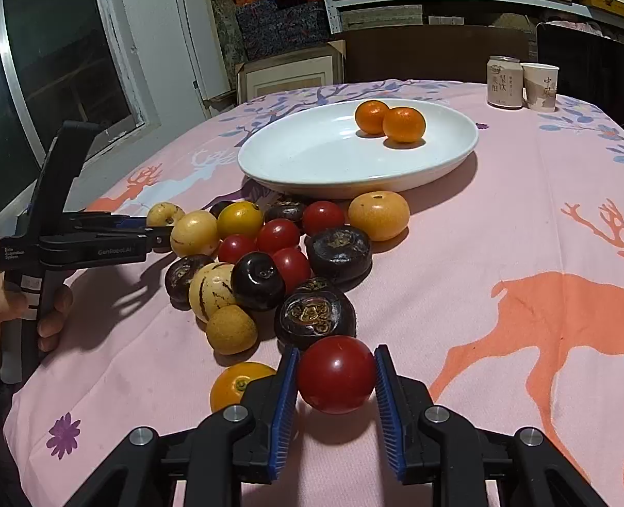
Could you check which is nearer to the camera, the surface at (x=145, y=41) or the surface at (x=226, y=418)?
The surface at (x=226, y=418) is closest.
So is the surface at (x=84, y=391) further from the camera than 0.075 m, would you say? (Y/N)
Y
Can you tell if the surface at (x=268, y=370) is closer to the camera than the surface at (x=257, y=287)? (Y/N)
Y
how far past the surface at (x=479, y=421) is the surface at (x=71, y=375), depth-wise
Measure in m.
Around 0.071 m deeper.
